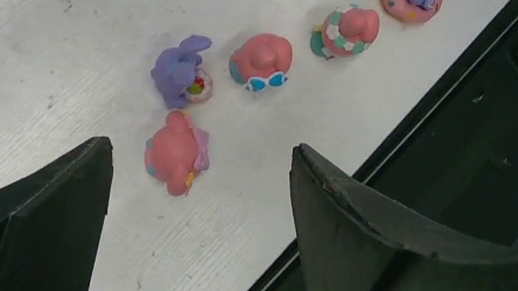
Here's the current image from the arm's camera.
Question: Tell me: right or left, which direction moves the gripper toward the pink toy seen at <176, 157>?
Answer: left

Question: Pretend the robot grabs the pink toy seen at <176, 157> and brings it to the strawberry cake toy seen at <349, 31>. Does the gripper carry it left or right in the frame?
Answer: right

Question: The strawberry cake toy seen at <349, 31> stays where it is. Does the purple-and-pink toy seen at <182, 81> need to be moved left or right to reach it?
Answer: right

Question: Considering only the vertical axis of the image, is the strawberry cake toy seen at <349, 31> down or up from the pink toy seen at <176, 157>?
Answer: up

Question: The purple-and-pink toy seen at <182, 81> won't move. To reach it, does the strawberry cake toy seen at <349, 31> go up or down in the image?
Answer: down

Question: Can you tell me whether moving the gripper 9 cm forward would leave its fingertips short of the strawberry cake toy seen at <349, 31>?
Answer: yes

